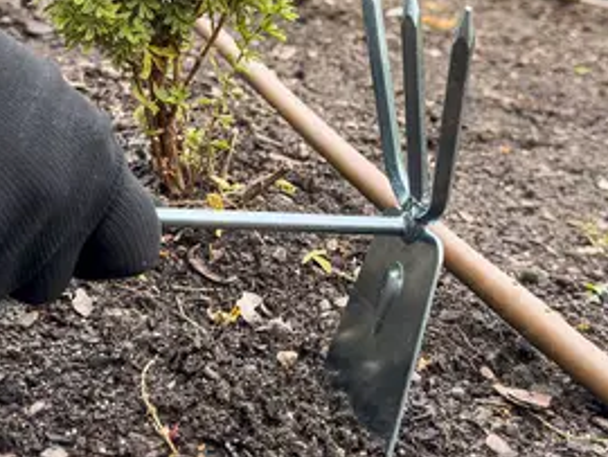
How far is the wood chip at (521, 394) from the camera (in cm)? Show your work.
Edge pixels: (493, 389), (551, 404)
Real size: about 2.8 cm
Size in pixels = sqrt((551 - 493)^2 + (404 - 389)^2) = 60 px
Focal length: about 1100 px
Distance = focal length * real size / size in pixels = 1100 * 2.8 / 60 = 51.3 cm
